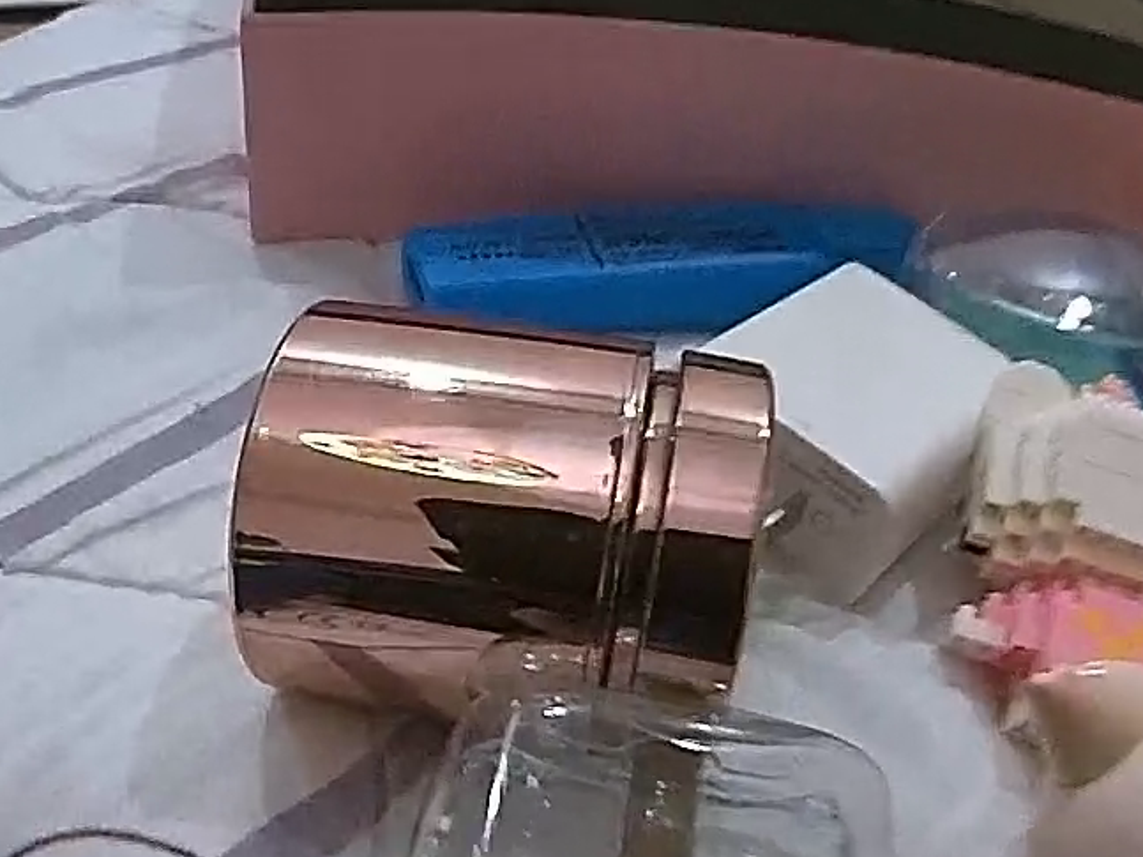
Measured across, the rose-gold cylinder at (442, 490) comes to 3.6 cm.
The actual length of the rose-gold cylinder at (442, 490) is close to 5.1 cm.
